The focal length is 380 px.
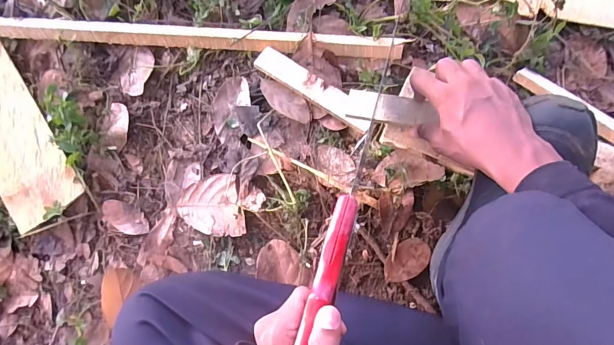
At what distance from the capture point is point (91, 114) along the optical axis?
0.558 metres

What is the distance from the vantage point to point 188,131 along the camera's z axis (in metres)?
0.542

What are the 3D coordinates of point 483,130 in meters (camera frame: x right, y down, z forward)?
(0.158, -0.038, 0.338)

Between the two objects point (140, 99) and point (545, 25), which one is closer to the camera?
point (545, 25)

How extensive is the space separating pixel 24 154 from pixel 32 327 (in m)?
0.253

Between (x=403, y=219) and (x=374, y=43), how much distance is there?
23.7cm

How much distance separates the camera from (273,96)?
19.71 inches

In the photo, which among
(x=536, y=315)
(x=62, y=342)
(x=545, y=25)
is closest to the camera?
(x=536, y=315)

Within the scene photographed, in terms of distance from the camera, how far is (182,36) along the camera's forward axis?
21.21 inches

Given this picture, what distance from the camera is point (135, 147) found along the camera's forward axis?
0.555 meters

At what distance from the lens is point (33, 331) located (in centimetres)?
55.0

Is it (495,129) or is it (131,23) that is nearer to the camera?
(495,129)

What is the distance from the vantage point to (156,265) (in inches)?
21.14

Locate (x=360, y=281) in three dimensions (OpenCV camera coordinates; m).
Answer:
(0.070, 0.144, 0.499)

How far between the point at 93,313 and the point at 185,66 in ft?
1.234

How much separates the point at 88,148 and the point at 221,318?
34.0 centimetres

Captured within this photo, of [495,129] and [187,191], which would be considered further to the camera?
[187,191]

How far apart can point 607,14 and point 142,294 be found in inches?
24.73

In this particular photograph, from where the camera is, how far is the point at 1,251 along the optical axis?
0.556 meters

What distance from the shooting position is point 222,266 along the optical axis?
51.5cm

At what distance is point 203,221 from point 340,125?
8.95 inches

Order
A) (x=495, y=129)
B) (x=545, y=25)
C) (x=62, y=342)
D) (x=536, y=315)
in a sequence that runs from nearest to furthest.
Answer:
(x=536, y=315) → (x=495, y=129) → (x=545, y=25) → (x=62, y=342)

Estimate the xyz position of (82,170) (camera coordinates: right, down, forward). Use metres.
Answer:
(-0.326, -0.003, 0.552)
